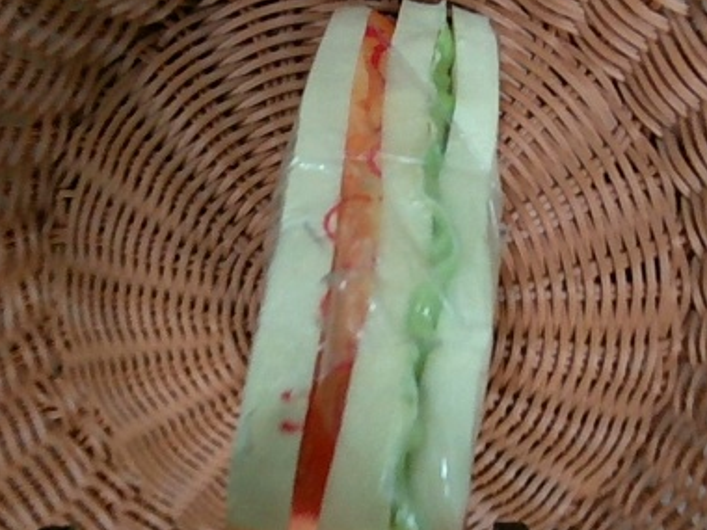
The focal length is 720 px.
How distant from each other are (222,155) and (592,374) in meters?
0.138

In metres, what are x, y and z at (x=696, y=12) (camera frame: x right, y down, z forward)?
(0.087, -0.064, 0.177)

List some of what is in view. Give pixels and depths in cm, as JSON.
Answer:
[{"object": "reddish-brown wicker basket", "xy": [8, 220], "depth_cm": 23.3}, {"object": "sandwich", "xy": [376, 294], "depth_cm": 16.3}]

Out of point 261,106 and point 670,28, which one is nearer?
point 670,28

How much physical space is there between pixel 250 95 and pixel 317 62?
5.0 centimetres

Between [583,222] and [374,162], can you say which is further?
[583,222]

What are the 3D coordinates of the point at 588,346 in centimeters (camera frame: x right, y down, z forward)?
(7.5, 2.6, 22.8)

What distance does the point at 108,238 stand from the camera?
24.4 centimetres

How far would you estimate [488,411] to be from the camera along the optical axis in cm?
24.3

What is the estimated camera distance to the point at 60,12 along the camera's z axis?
0.206m

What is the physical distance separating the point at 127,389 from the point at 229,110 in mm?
101

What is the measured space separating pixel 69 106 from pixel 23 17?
3.3 centimetres

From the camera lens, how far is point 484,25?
0.194m

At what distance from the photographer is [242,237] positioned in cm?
23.9

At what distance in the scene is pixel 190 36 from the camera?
22.4cm

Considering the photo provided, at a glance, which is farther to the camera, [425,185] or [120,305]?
[120,305]

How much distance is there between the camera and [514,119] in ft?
0.708

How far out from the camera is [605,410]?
0.754 feet
